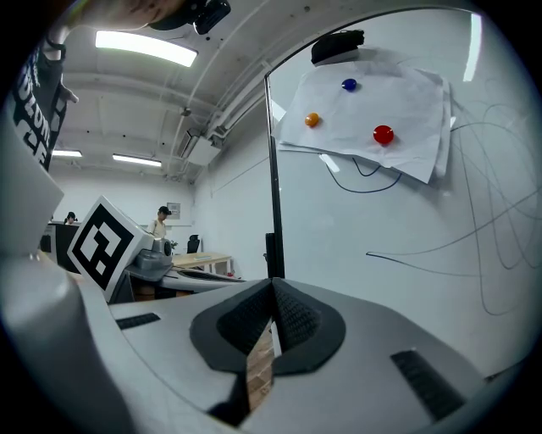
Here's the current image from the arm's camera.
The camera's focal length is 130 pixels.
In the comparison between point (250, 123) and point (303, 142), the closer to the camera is point (303, 142).
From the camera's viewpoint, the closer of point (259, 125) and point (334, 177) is point (334, 177).
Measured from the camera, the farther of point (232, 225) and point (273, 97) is point (232, 225).
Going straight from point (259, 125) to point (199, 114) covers 1.27 m.
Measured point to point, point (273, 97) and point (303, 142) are 0.22 m apart.
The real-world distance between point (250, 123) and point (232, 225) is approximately 1.93 m.
